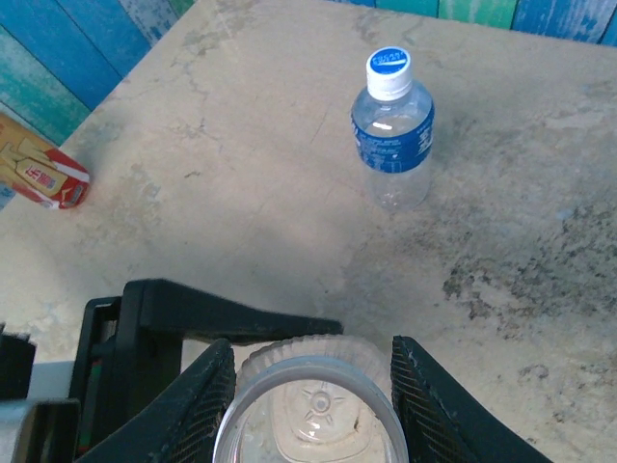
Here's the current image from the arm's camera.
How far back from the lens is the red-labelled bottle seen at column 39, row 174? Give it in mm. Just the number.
452
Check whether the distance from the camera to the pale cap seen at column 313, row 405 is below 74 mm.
No
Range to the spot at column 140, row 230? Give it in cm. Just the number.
45.7
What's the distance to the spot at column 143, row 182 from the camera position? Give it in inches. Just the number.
19.3
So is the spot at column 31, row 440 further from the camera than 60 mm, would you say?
Yes
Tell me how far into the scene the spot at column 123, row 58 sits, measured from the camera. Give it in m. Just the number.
0.664
